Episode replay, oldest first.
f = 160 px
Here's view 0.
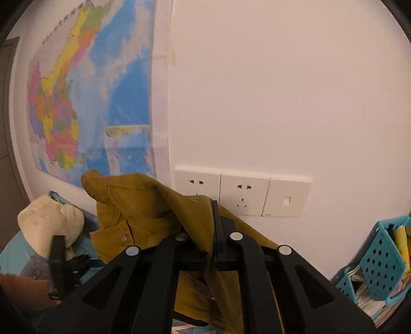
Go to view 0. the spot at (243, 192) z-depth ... 10 inches.
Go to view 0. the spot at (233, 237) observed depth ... 3 inches.
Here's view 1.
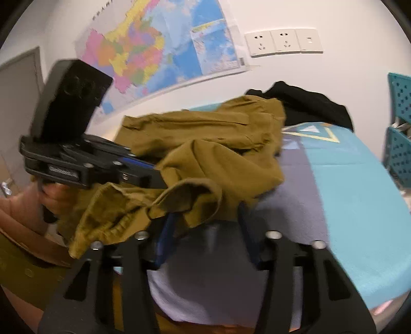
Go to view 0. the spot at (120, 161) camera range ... 12 inches.
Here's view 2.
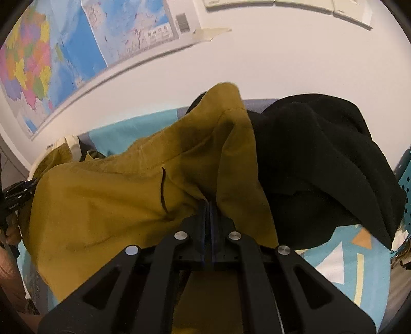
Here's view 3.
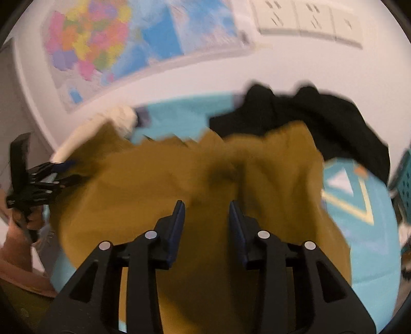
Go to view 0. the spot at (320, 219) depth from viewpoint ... 9 inches.
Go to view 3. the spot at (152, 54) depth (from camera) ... 12 inches.
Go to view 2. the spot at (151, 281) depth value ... 2 inches.
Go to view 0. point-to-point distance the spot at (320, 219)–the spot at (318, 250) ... 4 inches.
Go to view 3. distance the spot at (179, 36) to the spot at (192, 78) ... 5 inches.
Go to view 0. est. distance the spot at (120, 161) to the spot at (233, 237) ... 12 inches.
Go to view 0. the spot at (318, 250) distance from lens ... 10 inches.
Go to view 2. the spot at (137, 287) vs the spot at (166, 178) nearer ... The spot at (137, 287).
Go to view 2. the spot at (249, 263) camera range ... 2 inches.
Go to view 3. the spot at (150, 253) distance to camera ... 3 inches.
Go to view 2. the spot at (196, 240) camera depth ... 3 inches.
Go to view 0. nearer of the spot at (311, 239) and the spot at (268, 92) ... The spot at (268, 92).
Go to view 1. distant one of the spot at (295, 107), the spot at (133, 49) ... The spot at (133, 49).
